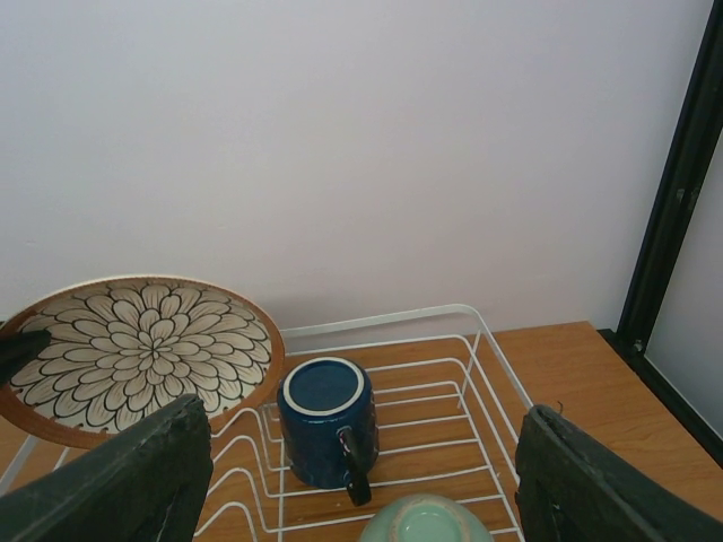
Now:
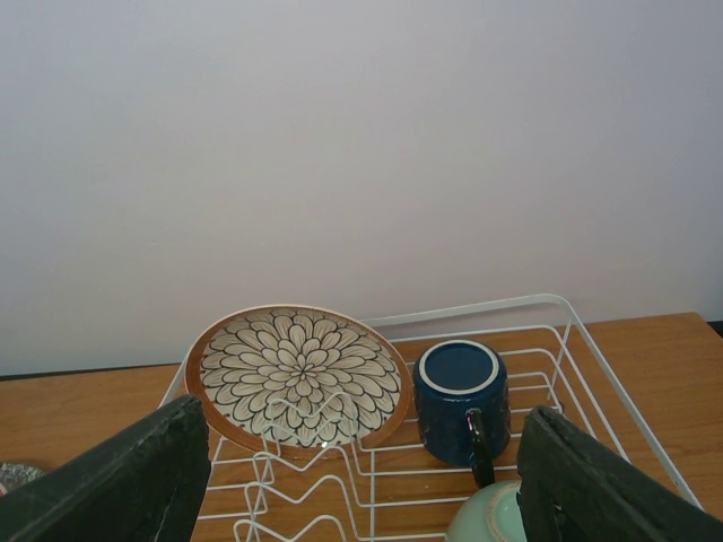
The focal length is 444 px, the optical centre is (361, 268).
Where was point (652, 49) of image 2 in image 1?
[553, 75]
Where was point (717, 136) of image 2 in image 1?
[606, 160]
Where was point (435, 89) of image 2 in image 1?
[352, 95]
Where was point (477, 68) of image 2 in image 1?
[394, 77]
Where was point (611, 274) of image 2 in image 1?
[516, 285]
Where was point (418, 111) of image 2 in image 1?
[335, 116]
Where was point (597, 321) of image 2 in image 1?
[502, 330]
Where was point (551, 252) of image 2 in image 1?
[462, 263]
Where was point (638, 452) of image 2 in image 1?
hidden
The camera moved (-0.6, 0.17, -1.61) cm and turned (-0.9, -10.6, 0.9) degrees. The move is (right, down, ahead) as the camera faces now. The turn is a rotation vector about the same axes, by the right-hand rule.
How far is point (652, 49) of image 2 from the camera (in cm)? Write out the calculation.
Same point in image 1: (553, 75)
Lens distortion: small
Corrected for the turn = (553, 75) rotated by (0.9, 10.6, -0.9) degrees = (659, 41)
Parallax in y = 41 - 49 = -8 px, too small to triangulate
Depth ~ 41.5 cm
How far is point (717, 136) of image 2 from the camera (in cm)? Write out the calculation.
Same point in image 1: (606, 160)
Lens distortion: small
Corrected for the turn = (606, 160) rotated by (0.9, 10.6, -0.9) degrees = (726, 132)
Parallax in x = 726 - 717 = 9 px, too small to triangulate
Depth ~ 45.1 cm
